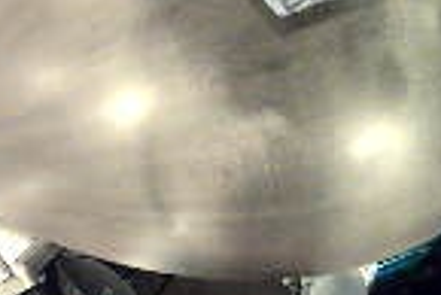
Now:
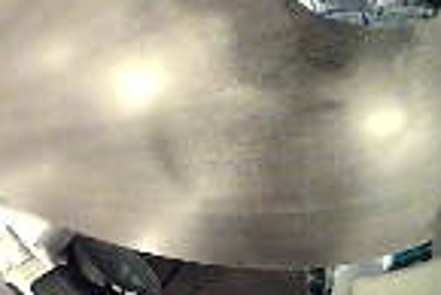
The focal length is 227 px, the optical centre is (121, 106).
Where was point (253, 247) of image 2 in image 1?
[227, 259]
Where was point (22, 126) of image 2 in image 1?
[6, 135]
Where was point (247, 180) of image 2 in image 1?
[217, 189]
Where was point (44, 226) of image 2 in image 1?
[25, 245]
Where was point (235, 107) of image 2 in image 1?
[202, 116]
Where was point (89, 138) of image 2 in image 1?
[68, 147]
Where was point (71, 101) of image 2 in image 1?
[52, 111]
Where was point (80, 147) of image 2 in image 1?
[59, 156]
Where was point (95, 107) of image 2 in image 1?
[74, 117]
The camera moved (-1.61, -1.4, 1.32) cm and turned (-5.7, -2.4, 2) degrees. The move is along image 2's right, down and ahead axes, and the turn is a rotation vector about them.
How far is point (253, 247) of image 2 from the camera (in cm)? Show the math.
Same point in image 1: (227, 259)
Lens distortion: too large to triangulate
Estimated depth ~ 21.7 cm
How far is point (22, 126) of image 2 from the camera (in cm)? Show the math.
Same point in image 1: (6, 135)
Lens distortion: too large to triangulate
Estimated depth ~ 38.6 cm
